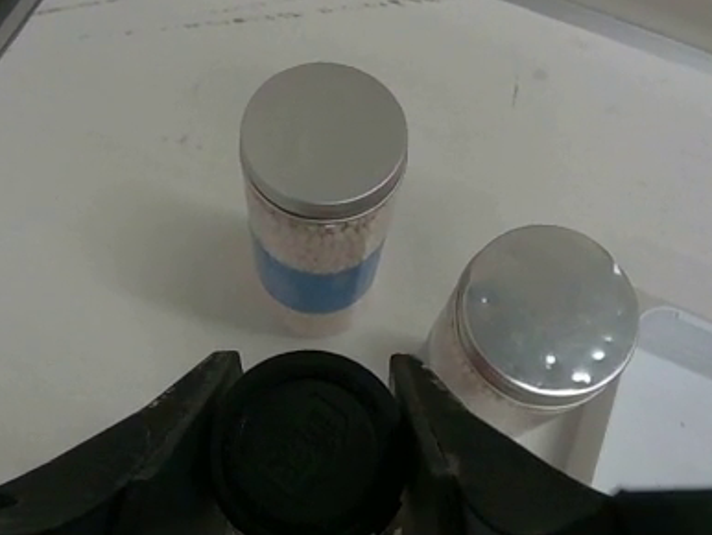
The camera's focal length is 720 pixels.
In three-dimensional space, how far apart are the point at (x=109, y=312) and the point at (x=561, y=327) in metres? Number only.
0.241
what depth is the point at (x=93, y=205) at
Report lengths in metres. Number only.
0.394
How far apart are the point at (x=653, y=238) and the point at (x=447, y=59) in real space, point to point in metres? Number only.
0.163
Work out how far the point at (x=591, y=141) is from the point at (x=93, y=205). Report lengths in metres. Number only.
0.290
